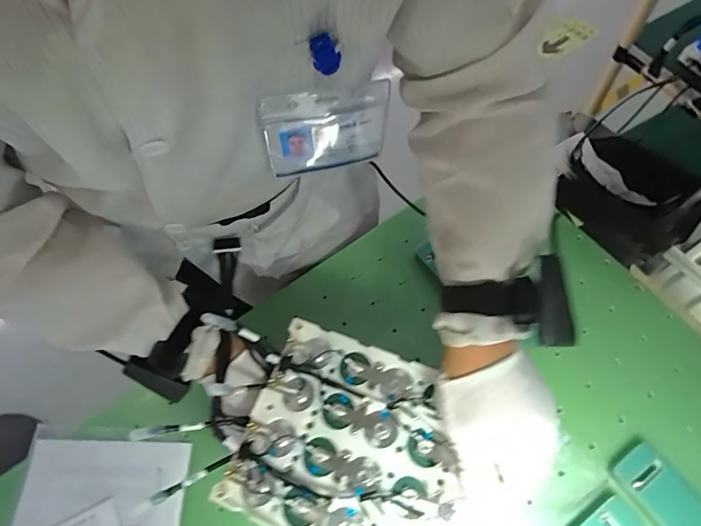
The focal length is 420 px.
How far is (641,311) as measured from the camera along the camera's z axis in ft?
1.854

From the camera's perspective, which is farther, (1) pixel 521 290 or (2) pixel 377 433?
(2) pixel 377 433

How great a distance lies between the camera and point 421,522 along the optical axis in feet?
1.171

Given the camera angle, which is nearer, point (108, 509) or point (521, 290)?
point (521, 290)

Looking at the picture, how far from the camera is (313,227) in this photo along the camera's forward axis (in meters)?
0.609

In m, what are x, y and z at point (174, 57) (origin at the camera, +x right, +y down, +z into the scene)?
(-0.101, -0.117, 0.243)

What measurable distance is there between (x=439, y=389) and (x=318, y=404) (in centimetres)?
12.3

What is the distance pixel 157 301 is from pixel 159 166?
138 mm

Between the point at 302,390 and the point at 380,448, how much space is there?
0.090 meters

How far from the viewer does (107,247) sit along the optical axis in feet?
1.343

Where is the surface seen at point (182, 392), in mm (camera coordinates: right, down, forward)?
(-183, 141, 462)

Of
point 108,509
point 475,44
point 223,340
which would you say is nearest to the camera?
point 475,44

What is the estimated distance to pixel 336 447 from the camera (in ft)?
1.274

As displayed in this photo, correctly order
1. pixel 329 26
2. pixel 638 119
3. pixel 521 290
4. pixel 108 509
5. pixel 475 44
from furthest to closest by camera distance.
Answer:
pixel 638 119 > pixel 108 509 > pixel 521 290 > pixel 475 44 > pixel 329 26

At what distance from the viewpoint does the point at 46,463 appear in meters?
0.543

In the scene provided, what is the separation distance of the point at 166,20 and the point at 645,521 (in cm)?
62.3

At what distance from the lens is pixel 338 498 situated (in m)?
0.359

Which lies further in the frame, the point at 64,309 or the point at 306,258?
the point at 306,258

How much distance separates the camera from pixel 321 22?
10.17 inches

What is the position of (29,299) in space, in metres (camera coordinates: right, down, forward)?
(-0.259, 0.029, 0.343)

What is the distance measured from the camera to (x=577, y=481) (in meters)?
0.487

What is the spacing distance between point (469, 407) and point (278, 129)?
262mm

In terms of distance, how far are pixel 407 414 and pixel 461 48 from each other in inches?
11.91
